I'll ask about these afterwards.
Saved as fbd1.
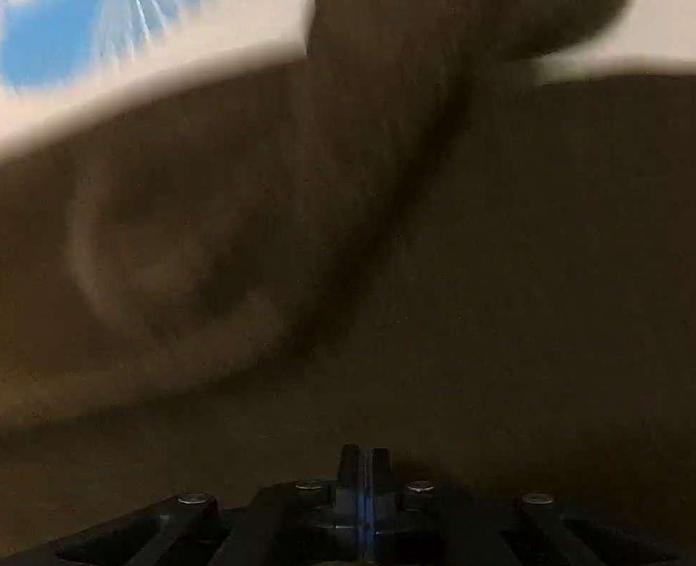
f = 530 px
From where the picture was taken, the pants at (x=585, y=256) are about 215 mm away.
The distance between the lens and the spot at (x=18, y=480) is 233 mm.
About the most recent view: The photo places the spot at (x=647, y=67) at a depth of 242 mm.
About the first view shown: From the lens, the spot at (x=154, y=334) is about 234 mm away.
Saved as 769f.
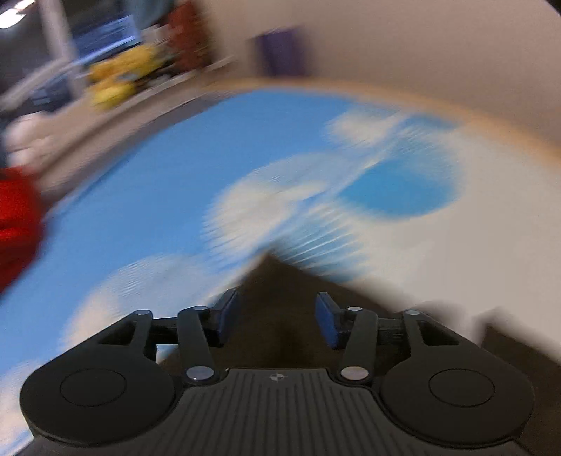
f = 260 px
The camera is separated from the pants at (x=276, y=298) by 280 mm.
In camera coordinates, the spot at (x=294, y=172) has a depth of 442 mm.
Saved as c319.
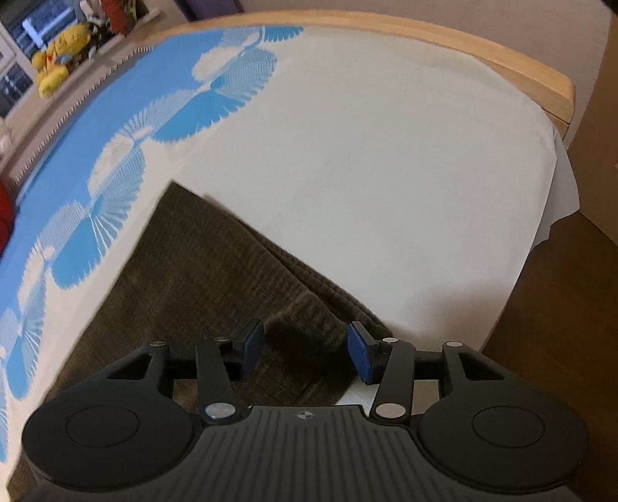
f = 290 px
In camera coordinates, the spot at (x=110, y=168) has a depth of 422 mm.
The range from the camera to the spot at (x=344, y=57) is 356 mm.
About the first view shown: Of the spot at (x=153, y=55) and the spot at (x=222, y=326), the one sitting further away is the spot at (x=153, y=55).
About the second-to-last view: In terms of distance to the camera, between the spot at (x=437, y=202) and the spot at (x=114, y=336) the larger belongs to the spot at (x=437, y=202).
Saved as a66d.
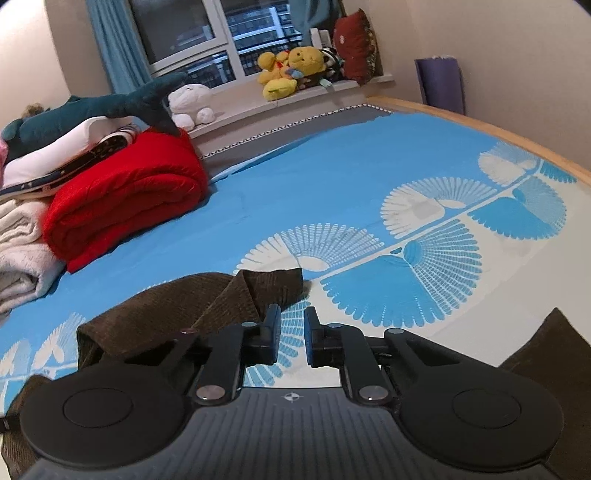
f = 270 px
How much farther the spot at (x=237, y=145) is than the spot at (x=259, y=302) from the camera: 773 mm.
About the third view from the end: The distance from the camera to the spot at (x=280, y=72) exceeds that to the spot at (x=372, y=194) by 587 mm.
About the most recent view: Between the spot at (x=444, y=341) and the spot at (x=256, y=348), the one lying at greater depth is the spot at (x=444, y=341).
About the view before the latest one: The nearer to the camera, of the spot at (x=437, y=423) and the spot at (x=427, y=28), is the spot at (x=437, y=423).
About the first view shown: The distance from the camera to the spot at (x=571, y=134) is 234 mm.
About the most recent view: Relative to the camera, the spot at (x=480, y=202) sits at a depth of 450 mm.
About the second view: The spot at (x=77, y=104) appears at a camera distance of 1248 mm.
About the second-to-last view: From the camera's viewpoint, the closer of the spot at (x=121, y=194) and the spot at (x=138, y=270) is the spot at (x=138, y=270).
